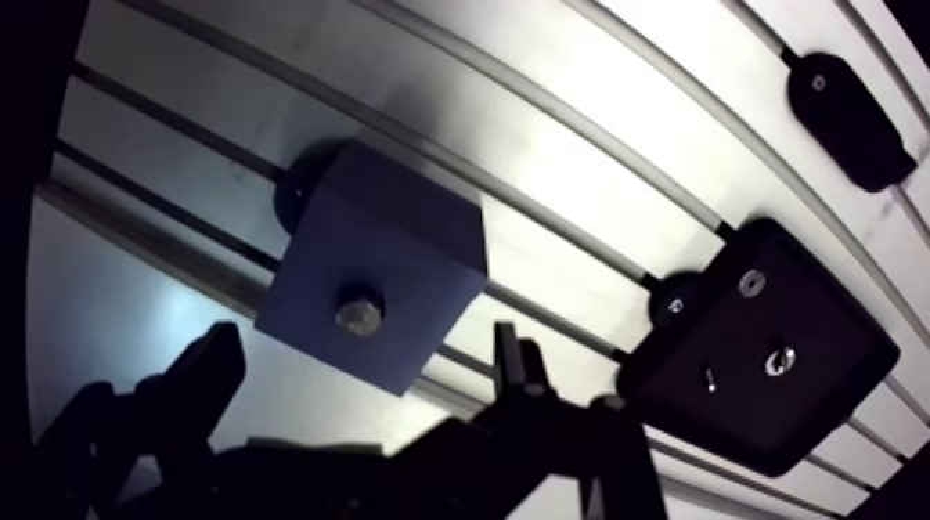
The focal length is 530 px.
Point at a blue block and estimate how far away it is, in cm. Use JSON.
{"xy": [389, 234], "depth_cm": 19.8}
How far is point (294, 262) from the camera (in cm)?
20.2
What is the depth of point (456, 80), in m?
0.24
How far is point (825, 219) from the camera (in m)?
0.28
